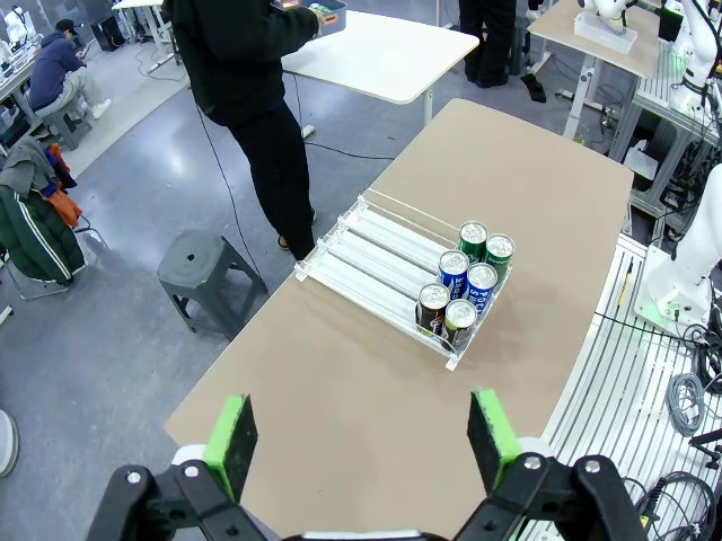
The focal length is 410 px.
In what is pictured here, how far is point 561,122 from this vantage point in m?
2.424

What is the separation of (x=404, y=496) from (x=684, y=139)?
190.6cm

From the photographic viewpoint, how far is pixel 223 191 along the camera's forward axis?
7.569 ft

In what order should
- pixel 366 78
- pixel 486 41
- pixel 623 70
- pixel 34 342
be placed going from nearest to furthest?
pixel 366 78 → pixel 34 342 → pixel 486 41 → pixel 623 70

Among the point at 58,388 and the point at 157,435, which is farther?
the point at 58,388

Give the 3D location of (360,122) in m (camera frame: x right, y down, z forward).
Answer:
(-0.014, -0.968, 2.484)

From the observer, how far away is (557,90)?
2.645 m

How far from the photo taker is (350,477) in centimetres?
63.3

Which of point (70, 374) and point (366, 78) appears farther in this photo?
point (70, 374)

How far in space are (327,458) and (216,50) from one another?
1.015m

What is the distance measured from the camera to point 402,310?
2.587 ft

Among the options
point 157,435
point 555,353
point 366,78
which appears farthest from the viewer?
point 157,435

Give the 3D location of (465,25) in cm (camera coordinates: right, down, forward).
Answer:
(71.1, -171.5, 238.2)

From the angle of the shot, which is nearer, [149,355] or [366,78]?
[366,78]

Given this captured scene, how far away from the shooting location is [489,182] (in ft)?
3.131

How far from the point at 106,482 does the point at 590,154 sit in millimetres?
2259

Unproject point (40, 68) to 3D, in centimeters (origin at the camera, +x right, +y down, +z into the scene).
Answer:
(-268.5, -170.4, 226.5)

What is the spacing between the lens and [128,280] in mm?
2010

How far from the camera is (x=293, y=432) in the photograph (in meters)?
0.682

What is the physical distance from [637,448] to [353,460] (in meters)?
0.637

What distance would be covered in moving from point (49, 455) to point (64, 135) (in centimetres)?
278.2

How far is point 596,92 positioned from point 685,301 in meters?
2.593

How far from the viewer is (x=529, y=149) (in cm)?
100.8
